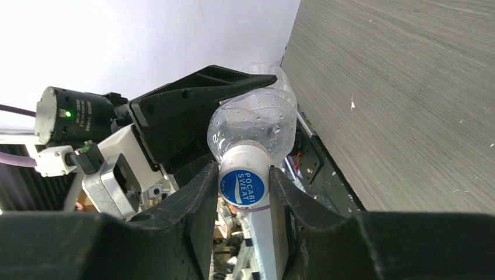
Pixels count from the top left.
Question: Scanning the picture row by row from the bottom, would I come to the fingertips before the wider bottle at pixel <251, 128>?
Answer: yes

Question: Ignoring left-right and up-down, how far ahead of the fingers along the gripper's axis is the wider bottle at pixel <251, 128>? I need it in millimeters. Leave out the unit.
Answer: 37

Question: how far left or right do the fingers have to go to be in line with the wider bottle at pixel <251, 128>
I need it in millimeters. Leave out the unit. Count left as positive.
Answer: -5

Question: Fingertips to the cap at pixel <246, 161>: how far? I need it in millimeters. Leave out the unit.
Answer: 14

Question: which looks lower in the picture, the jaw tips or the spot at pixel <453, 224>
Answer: the spot at pixel <453, 224>

